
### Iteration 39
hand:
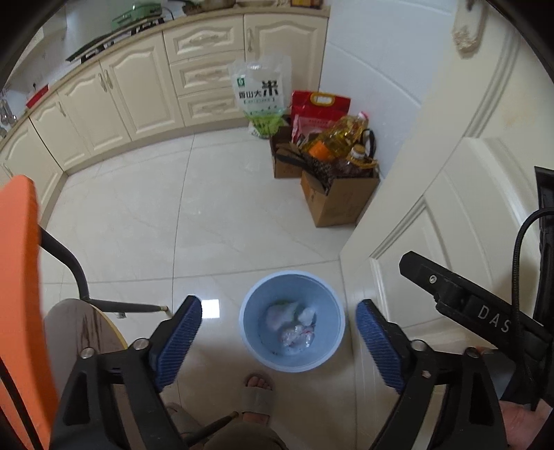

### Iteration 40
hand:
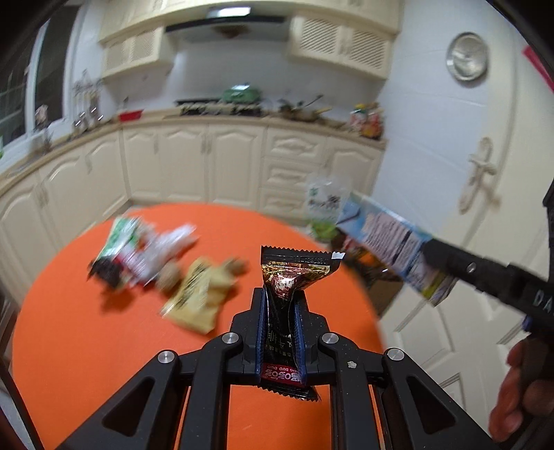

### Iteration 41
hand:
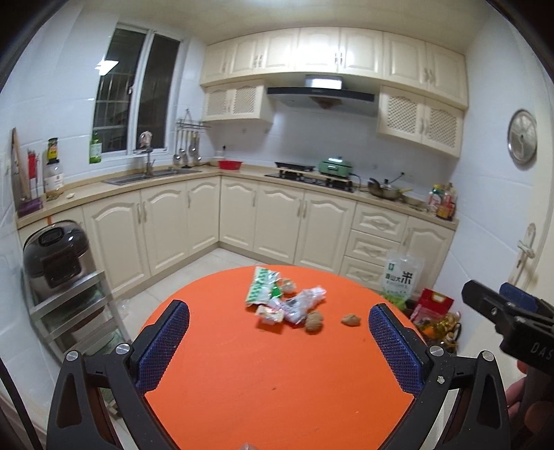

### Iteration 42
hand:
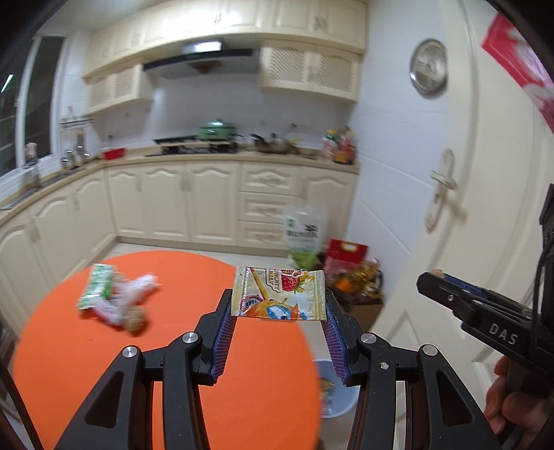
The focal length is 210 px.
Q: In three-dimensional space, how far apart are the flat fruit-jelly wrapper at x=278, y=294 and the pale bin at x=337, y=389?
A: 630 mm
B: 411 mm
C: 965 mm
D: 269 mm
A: C
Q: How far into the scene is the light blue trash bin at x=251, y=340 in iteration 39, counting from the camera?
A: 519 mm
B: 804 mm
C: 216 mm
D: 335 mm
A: A
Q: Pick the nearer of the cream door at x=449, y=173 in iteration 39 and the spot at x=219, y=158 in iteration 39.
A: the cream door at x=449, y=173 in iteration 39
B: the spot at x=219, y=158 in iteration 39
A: A
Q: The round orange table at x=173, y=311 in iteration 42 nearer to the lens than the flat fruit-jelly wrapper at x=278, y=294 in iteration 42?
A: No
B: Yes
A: A
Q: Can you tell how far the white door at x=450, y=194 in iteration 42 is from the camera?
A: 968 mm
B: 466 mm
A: B
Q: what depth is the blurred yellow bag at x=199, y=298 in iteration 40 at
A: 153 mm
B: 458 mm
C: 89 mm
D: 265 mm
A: D
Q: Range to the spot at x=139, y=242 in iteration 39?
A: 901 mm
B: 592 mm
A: A
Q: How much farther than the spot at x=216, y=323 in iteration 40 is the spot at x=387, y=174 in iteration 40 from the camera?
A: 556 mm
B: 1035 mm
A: B
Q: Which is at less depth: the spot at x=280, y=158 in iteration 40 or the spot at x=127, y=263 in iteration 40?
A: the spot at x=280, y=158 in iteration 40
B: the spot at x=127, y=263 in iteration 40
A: B
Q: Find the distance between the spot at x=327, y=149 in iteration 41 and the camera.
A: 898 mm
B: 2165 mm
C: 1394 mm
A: B
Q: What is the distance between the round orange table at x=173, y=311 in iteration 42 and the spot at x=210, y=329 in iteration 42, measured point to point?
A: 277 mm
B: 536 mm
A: A
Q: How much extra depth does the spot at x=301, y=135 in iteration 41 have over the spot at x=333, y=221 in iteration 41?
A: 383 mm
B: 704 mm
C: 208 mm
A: A
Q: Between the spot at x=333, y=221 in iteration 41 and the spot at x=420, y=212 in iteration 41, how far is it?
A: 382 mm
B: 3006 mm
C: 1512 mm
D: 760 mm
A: D
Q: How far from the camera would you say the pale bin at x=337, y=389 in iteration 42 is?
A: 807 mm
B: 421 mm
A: A
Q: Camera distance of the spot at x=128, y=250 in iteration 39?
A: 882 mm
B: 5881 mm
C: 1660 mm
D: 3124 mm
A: A
